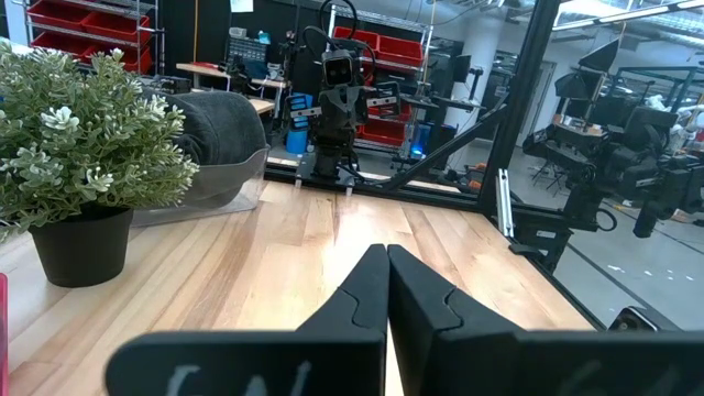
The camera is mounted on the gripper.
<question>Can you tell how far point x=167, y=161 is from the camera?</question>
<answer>339 millimetres.</answer>
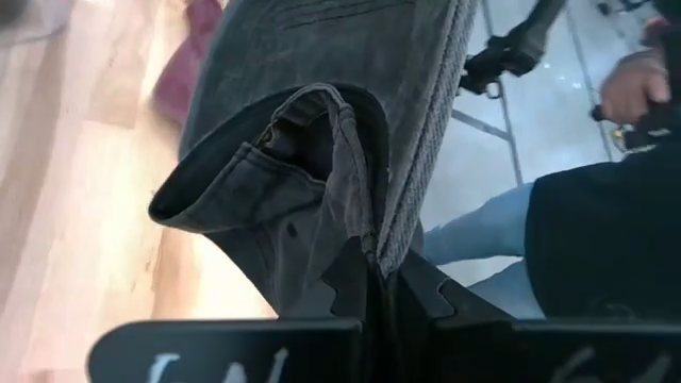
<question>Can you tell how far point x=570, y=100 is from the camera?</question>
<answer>3347 millimetres.</answer>
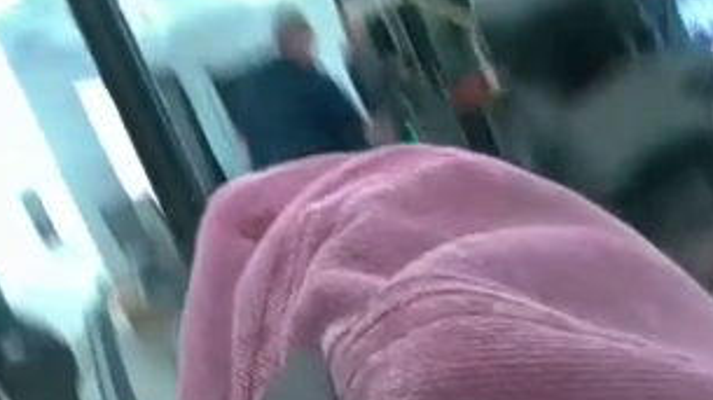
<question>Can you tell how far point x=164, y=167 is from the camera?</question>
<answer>704 millimetres.</answer>
